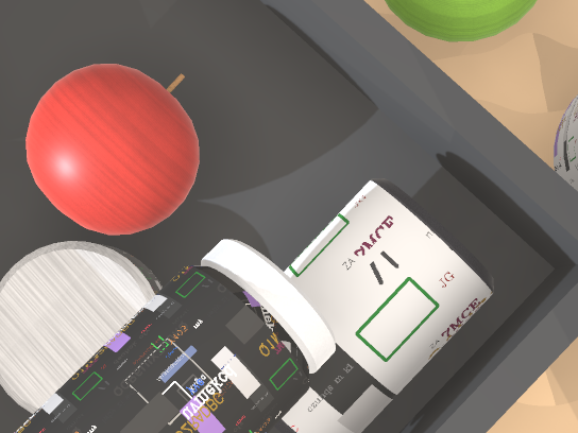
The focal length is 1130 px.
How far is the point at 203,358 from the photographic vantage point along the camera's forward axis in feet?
1.328

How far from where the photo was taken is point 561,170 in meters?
0.517

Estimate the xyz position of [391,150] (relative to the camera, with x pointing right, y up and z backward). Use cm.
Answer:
(5.0, 3.2, -54.8)

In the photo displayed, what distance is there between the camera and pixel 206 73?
1.836ft

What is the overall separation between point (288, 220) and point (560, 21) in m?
0.163

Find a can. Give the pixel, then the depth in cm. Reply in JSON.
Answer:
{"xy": [378, 310], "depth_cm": 47.0}

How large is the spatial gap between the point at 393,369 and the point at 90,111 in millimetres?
170

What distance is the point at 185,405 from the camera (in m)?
0.400

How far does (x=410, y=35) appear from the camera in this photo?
0.555m

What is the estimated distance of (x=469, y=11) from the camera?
492 millimetres

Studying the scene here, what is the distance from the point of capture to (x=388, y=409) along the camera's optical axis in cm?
53.9

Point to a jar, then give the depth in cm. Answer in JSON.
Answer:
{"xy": [180, 381], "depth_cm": 40.1}

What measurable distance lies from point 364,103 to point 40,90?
0.535ft

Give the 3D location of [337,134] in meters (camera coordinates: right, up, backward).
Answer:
(0.024, 0.040, -0.551)

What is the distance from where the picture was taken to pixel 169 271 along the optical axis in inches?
21.81
